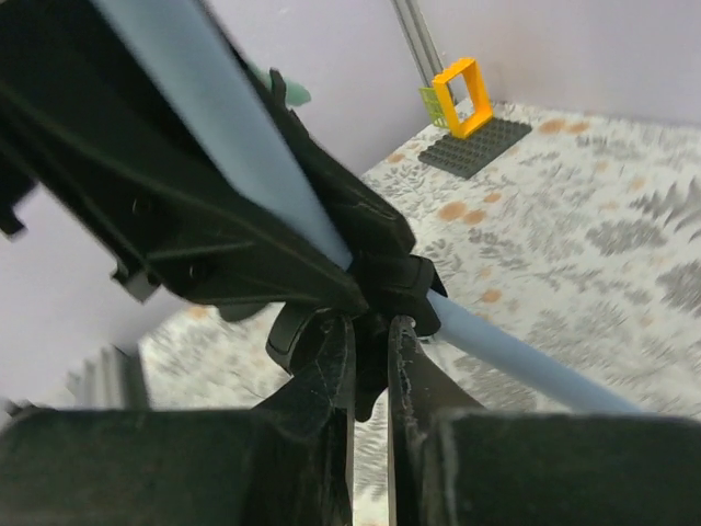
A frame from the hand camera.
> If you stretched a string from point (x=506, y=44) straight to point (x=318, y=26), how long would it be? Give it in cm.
29.1
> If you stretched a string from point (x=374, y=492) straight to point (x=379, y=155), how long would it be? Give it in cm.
81.6
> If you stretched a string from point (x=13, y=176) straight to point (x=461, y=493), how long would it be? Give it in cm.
27.0
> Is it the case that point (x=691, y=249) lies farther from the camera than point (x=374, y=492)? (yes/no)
yes
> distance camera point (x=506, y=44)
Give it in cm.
68.4
